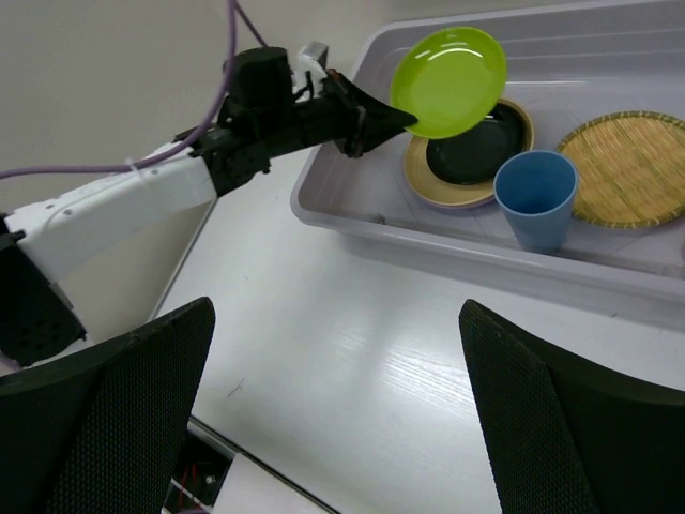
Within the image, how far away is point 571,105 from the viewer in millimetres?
629

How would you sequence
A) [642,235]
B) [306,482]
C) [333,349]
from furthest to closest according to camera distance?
[333,349], [306,482], [642,235]

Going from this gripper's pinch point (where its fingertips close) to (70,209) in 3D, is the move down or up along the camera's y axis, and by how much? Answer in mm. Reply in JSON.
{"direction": "up", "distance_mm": 59}

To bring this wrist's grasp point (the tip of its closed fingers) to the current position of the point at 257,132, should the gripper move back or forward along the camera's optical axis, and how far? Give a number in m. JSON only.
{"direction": "forward", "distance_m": 0.312}

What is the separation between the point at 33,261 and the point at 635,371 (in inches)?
23.99

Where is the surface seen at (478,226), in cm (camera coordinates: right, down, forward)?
(18.5, -4.0, 61.2)

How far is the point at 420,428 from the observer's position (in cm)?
53.2

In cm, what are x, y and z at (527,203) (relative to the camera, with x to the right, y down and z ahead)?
(22.3, -6.4, 53.3)

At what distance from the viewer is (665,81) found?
581 mm

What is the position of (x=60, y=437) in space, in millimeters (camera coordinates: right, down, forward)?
(-50, 32, 71)

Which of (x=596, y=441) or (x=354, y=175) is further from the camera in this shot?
(x=354, y=175)

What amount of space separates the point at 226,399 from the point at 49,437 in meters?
0.66

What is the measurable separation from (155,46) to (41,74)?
0.694 ft

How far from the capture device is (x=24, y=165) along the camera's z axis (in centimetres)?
65.7

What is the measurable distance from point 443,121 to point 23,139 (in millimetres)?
642

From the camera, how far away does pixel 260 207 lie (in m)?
0.84

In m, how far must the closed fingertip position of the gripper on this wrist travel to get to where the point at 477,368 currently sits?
0.05

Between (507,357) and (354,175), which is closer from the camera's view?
(507,357)

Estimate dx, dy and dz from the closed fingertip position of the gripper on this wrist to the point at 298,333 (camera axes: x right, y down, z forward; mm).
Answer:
(-80, 108, 524)

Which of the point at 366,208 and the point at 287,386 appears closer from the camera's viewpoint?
the point at 287,386

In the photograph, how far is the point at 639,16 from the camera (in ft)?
1.78

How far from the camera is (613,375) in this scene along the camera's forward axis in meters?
0.08

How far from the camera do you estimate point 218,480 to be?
2.015ft

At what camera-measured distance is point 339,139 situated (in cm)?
54.7

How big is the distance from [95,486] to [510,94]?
74.8 centimetres

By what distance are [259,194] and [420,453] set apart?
567 millimetres

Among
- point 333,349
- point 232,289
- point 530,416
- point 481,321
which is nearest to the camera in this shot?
point 530,416
